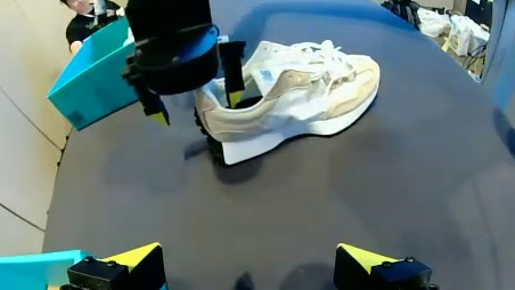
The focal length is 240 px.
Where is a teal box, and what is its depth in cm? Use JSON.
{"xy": [89, 90], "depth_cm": 45.5}
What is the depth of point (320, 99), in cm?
30.0
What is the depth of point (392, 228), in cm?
23.9
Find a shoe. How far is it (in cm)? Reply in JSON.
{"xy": [312, 88], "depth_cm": 28.3}
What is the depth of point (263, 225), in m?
0.285
